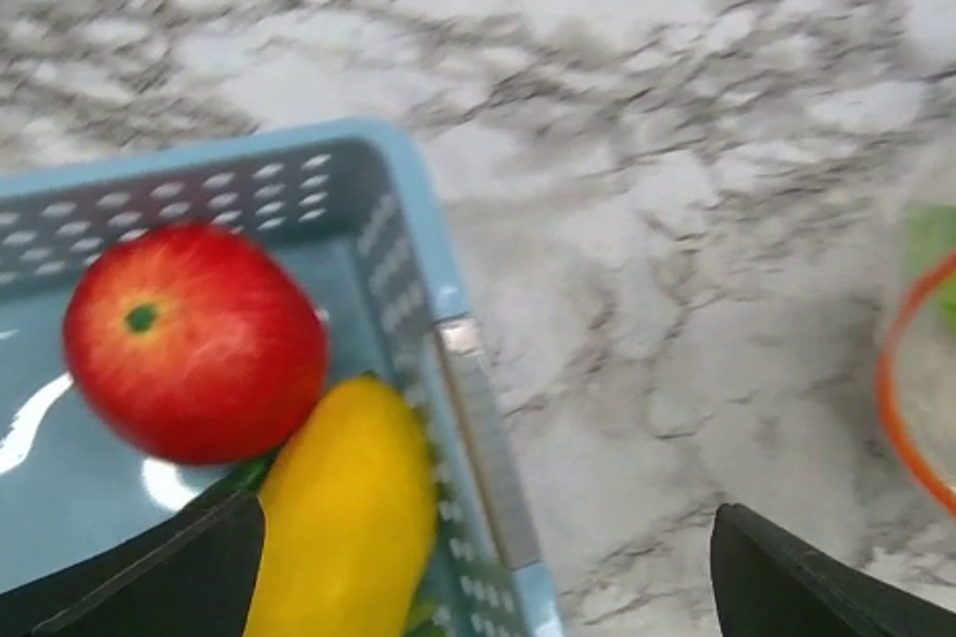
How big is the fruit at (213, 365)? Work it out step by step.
Real span ≈ 7.6 cm
Edges: (103, 255), (285, 437)
Span in the image = √((285 - 103)² + (437 - 255)²) = 257 px
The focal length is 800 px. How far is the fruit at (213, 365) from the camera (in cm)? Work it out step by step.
Distance from the camera = focal length × real span / span in the image = 800 × 7.6 / 257 = 23.7 cm
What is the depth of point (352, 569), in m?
0.24
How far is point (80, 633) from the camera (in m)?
0.09
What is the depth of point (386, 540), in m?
0.25
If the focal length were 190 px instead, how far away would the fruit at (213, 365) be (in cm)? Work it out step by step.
Distance from the camera = focal length × real span / span in the image = 190 × 7.6 / 257 = 5.6 cm
